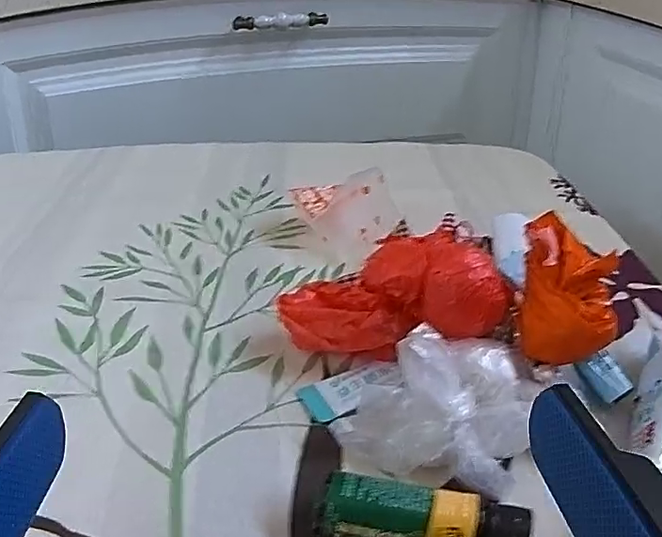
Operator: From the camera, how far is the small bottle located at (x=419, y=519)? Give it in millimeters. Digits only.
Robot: 168
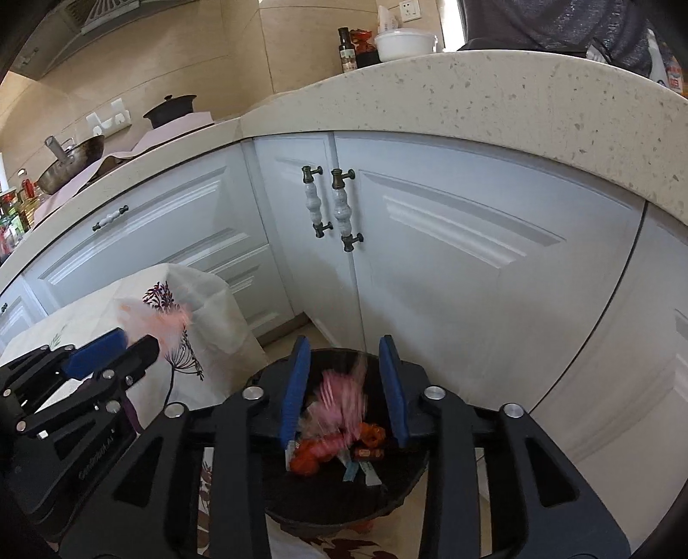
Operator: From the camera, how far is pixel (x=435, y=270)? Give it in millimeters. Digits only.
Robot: 276
